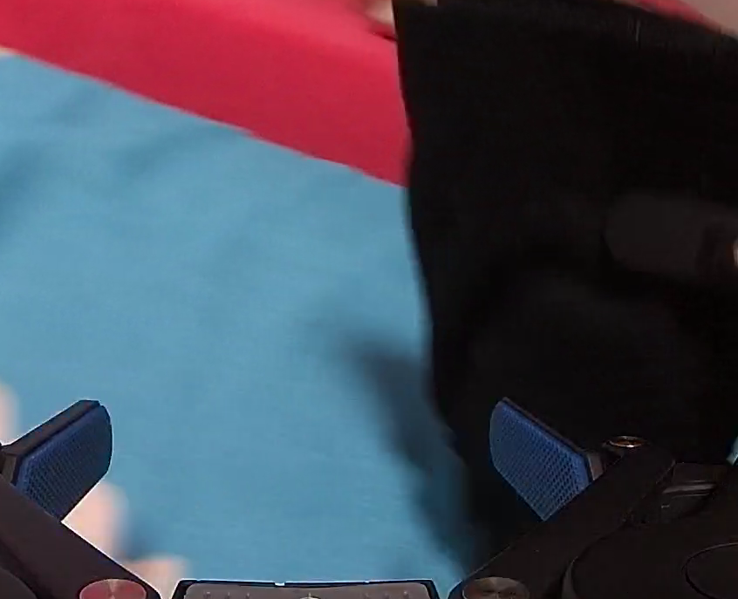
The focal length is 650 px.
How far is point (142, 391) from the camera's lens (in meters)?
0.251

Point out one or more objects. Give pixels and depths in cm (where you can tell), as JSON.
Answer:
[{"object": "blue sheet", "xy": [18, 225], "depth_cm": 27.8}, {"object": "pants", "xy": [596, 214]}]

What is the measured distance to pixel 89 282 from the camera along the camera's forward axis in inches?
10.92

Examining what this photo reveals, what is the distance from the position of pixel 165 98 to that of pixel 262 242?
1.715 ft

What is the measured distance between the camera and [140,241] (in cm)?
31.2

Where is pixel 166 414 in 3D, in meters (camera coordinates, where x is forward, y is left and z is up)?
(0.249, 0.080, -0.047)

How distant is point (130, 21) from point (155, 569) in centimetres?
73.7

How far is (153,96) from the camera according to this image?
30.59 inches

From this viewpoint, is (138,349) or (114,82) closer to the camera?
(138,349)

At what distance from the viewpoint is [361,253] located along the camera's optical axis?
38.7 cm

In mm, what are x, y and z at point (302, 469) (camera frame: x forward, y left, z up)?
(258, 26, -69)

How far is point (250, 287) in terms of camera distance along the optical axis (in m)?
0.325

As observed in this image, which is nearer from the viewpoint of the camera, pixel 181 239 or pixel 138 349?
pixel 138 349

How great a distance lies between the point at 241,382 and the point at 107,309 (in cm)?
6.8

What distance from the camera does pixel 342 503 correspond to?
252 mm

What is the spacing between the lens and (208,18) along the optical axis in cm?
76.2

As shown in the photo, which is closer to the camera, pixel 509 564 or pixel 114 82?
pixel 509 564

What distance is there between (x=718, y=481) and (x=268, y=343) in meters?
0.234
